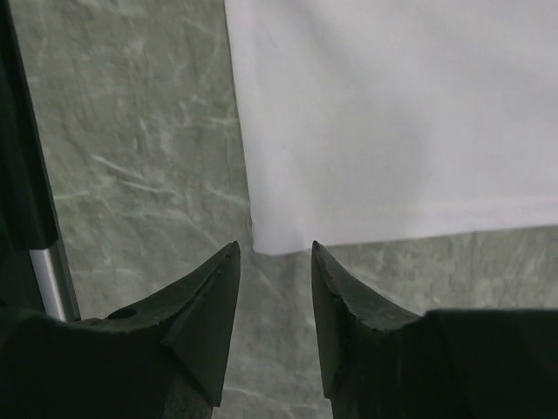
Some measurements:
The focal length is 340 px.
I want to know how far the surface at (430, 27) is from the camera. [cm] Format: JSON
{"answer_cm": 14.1}
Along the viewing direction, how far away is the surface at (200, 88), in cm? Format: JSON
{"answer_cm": 15.1}
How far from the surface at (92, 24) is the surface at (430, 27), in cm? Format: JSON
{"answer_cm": 13.9}
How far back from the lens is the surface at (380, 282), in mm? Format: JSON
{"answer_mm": 202}
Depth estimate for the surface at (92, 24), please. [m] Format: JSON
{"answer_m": 0.139}
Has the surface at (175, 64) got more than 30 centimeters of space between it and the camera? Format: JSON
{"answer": false}
